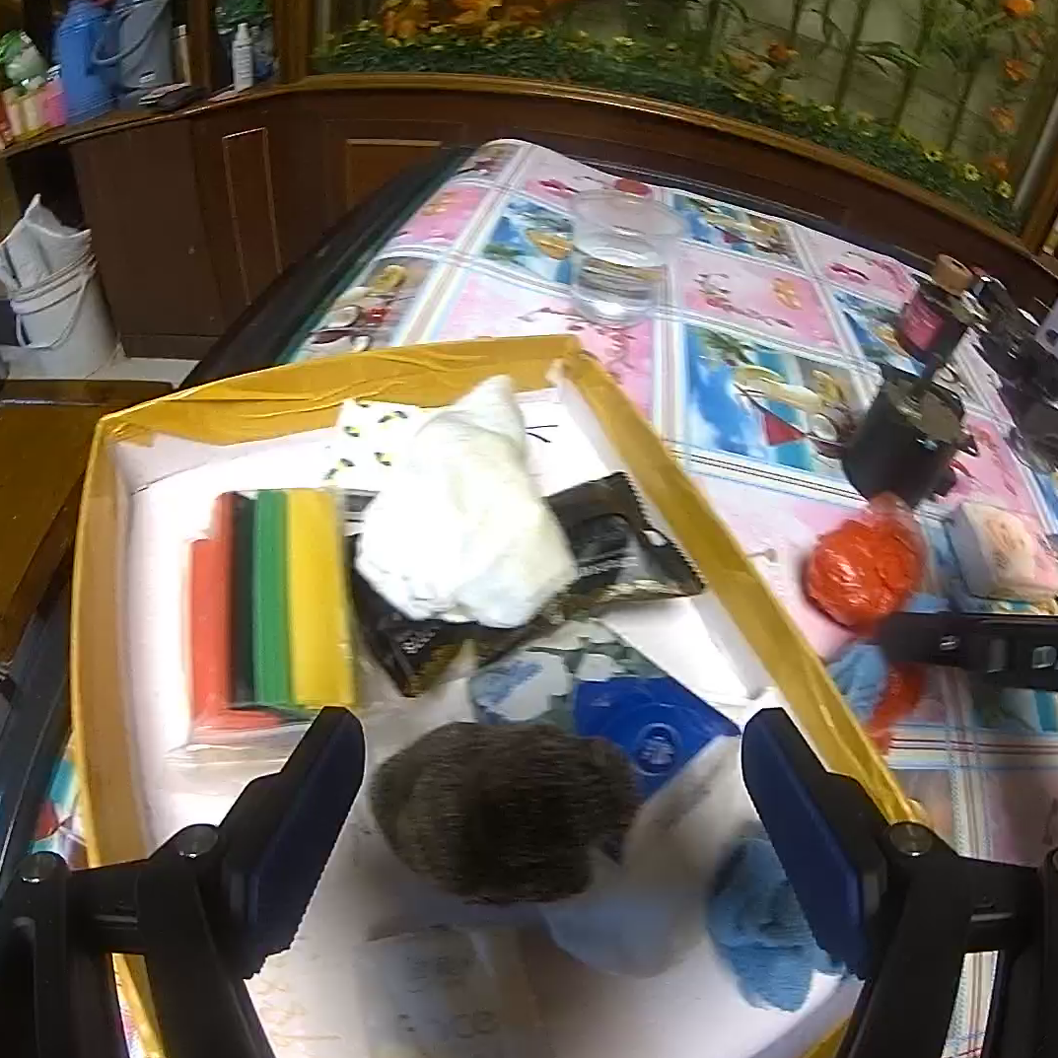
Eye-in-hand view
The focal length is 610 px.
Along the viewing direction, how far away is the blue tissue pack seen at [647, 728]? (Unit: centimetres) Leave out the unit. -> 17.3
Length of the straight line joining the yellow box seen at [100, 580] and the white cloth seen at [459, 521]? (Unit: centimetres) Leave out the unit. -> 13.8
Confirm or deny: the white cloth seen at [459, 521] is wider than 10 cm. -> nope
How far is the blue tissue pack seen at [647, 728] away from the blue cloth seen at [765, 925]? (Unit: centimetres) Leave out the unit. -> 7.0
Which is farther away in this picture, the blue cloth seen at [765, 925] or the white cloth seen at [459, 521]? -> white cloth
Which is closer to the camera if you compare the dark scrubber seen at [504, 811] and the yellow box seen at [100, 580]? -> dark scrubber
